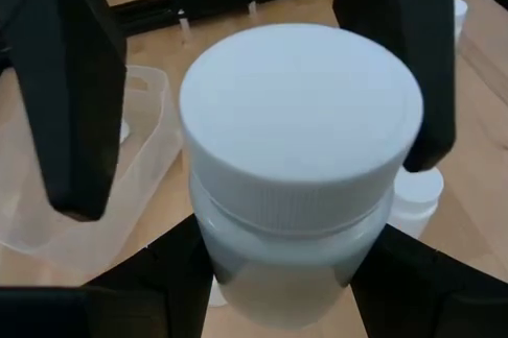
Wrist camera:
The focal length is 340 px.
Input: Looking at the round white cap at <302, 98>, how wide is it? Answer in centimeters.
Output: 3.4 cm
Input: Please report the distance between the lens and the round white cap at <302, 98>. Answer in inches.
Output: 2.1 in
